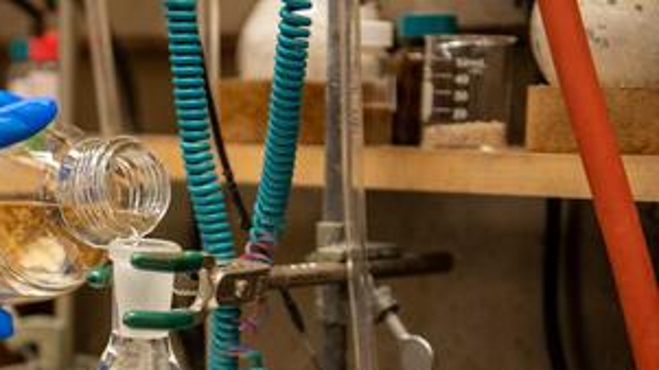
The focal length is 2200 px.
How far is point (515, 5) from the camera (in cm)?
107.8
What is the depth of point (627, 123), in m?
0.93
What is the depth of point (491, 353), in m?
1.16
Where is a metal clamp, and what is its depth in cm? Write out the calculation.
Location: (259, 279)
Opposite edges: (123, 318), (452, 261)
Span in pixels = sqrt((452 - 123)^2 + (318 - 261)^2) = 334 px
True span: about 13.1 cm
Distance from the camera = focal length * true span / span in pixels = 2200 * 13.1 / 334 = 86.3 cm
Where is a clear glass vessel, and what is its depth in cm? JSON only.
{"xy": [44, 213], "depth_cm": 95.9}
